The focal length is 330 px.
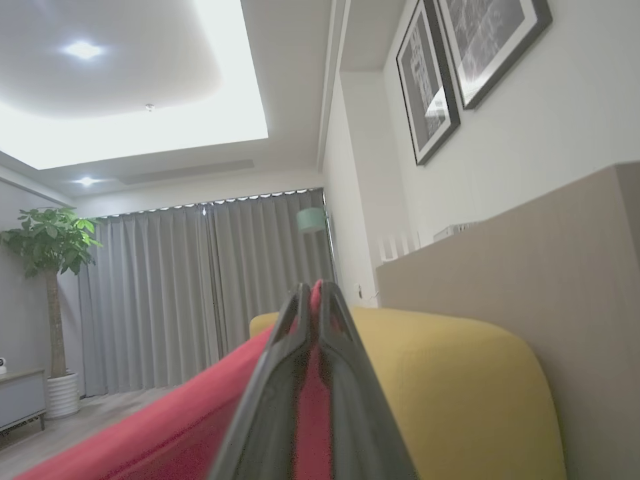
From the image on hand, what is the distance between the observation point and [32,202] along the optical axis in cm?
322.5

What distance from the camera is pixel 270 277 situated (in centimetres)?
382.9

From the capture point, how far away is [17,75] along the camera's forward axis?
2.208 m

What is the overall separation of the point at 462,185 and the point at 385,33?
110.6cm

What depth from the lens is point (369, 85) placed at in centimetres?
217.7

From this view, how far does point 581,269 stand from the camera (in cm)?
51.7

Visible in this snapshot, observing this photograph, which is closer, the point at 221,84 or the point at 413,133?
the point at 413,133

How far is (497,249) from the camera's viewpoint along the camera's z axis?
0.735 metres

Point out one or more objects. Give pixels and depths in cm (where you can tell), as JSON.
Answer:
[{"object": "potted tree", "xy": [52, 267], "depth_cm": 304.2}, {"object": "red cloth", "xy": [179, 426]}]

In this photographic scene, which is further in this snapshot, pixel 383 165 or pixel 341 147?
pixel 341 147

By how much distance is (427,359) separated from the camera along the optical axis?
572mm

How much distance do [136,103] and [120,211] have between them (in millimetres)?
1690

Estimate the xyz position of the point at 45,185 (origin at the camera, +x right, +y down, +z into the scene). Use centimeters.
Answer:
(-298.1, -59.5, 348.8)

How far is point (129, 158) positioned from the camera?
334.1 cm

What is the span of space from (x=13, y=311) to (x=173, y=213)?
1.801 m

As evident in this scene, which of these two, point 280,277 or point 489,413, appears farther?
point 280,277

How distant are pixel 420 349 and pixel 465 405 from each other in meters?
0.115

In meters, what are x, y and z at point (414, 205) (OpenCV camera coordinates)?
(0.532, -0.191, 1.893)
